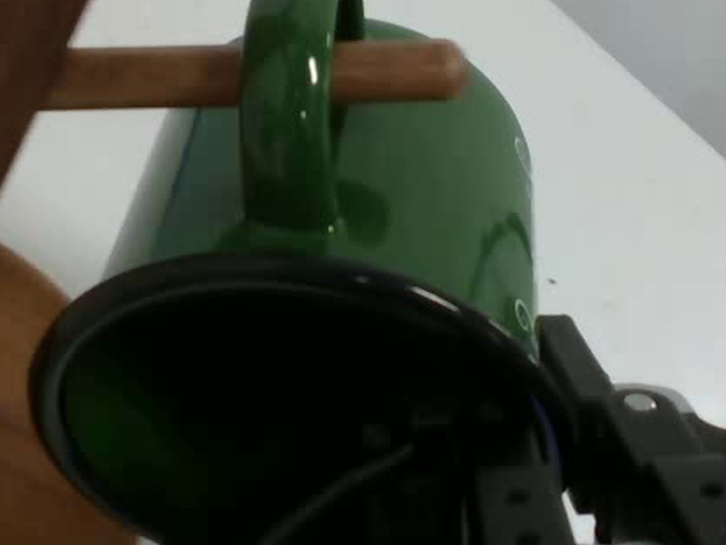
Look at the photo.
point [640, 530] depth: 134mm
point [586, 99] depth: 566mm
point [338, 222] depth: 146mm
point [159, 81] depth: 150mm
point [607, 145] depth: 550mm
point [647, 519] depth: 129mm
